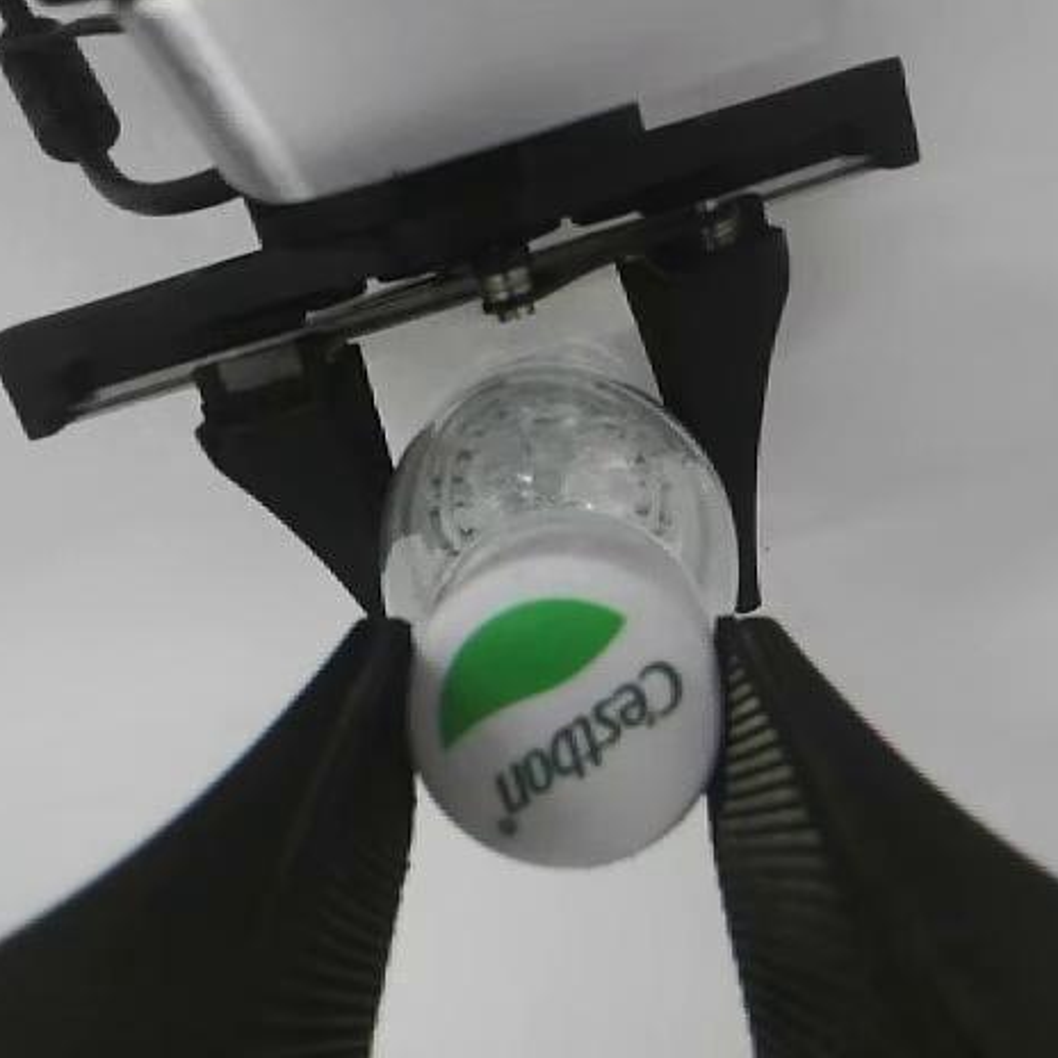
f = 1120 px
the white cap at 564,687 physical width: 2.9 cm
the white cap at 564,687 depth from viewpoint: 10.1 cm
